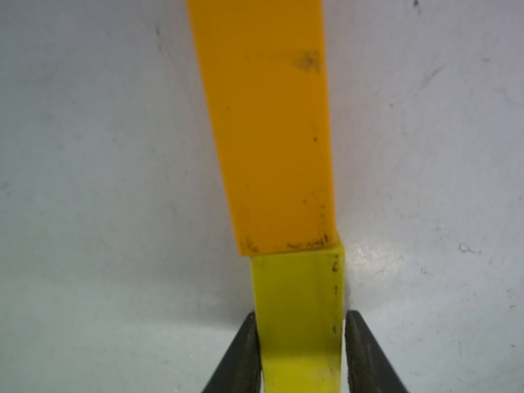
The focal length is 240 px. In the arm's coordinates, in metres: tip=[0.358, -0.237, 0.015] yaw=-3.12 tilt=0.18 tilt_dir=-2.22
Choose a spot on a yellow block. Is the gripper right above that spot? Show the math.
Yellow block: pixel (297, 280)
Spot straight below the gripper: (298, 322)
Error right in the picture: about -0.002 m
Error up in the picture: about 0.030 m
Picture right, in the arm's axes = (cos(yaw), sin(yaw)) = (cos(-3.12), sin(-3.12)) = (-1.000, -0.022)
Picture up, in the arm's axes = (-sin(yaw), cos(yaw)) = (0.022, -1.000)
Move = error right * picture right + error up * picture up = -0.002 * (-1.000, -0.022) + 0.030 * (0.022, -1.000) = (0.003, -0.030) m
New position = tip + move = (0.358, -0.237) + (0.003, -0.030) = (0.361, -0.267) m
Distance to move = sqrt(0.003^2 + (-0.030)^2) = 0.030 m
Lined up (within 0.02 m)? 0.030 >= 0.02, so no
